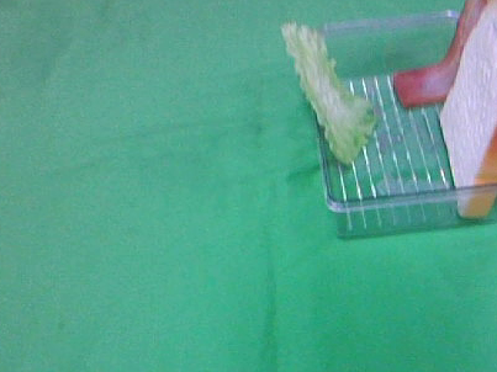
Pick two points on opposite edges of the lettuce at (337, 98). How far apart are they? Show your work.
Real size ~ 10.2 cm
Edges: (304, 26), (360, 147)
Size in the image = sqrt((360 - 304)**2 + (147 - 26)**2) = 133 px
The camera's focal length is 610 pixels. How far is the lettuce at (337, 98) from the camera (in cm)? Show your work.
Distance from the camera = focal length * real size / size in the image = 610 * 10.2 / 133 = 46.8 cm
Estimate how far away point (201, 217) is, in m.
0.459
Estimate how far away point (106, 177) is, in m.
0.485
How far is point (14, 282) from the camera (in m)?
0.435
